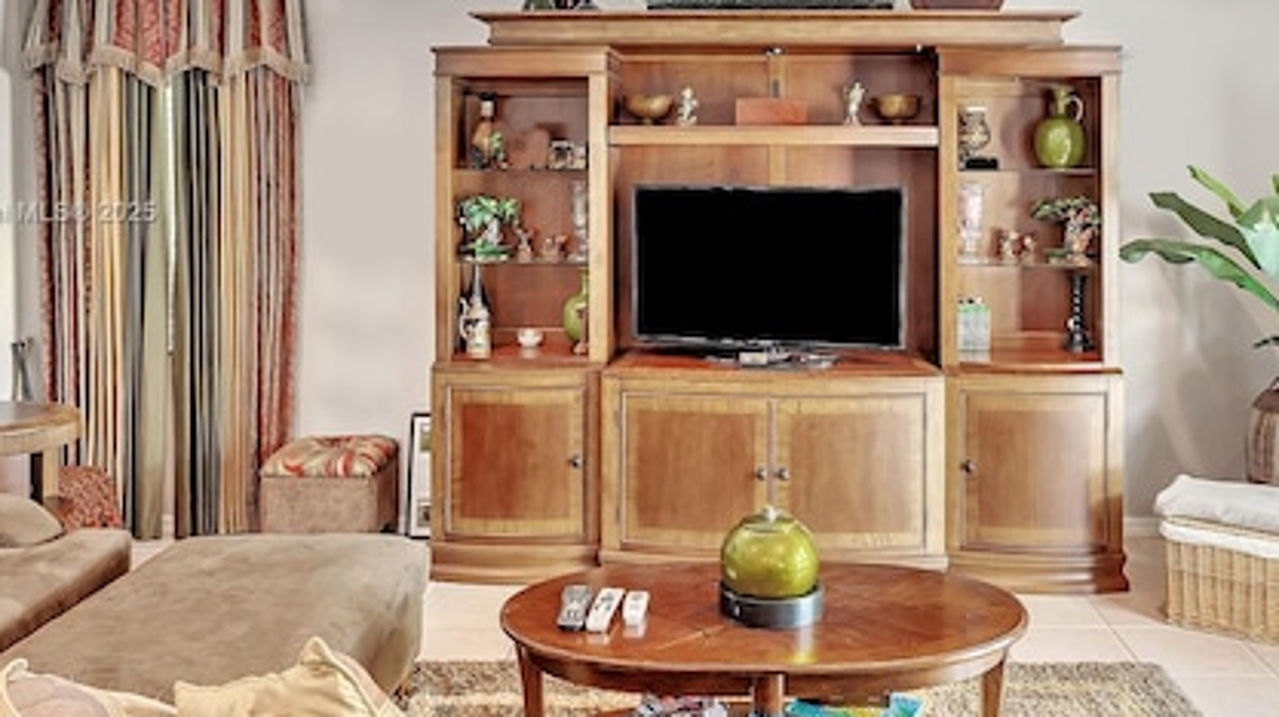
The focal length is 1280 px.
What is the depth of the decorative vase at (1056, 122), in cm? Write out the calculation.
Edge pixels: (1059, 85), (1059, 171)
Physical size: about 33.5 cm
Apparent size = 171 - 85 = 86 px
Distance from the camera = focal length * physical size / apparent size = 1280 * 33.5 / 86 = 498.6 cm
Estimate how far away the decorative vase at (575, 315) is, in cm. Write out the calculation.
Edge pixels: (580, 268), (578, 352)
Physical size: about 32.5 cm
Apparent size = sqrt((580 - 578)^2 + (352 - 268)^2) = 84 px
Distance from the camera = focal length * physical size / apparent size = 1280 * 32.5 / 84 = 495.2 cm
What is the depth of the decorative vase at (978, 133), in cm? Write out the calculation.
Edge pixels: (975, 104), (979, 169)
Physical size: about 25.5 cm
Apparent size = sqrt((979 - 975)^2 + (169 - 104)^2) = 65 px
Distance from the camera = focal length * physical size / apparent size = 1280 * 25.5 / 65 = 502.2 cm
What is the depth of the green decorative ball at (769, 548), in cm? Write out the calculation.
Edge pixels: (719, 555), (819, 555)
Physical size: about 22.7 cm
Apparent size = 819 - 719 = 100 px
Distance from the camera = focal length * physical size / apparent size = 1280 * 22.7 / 100 = 290.6 cm
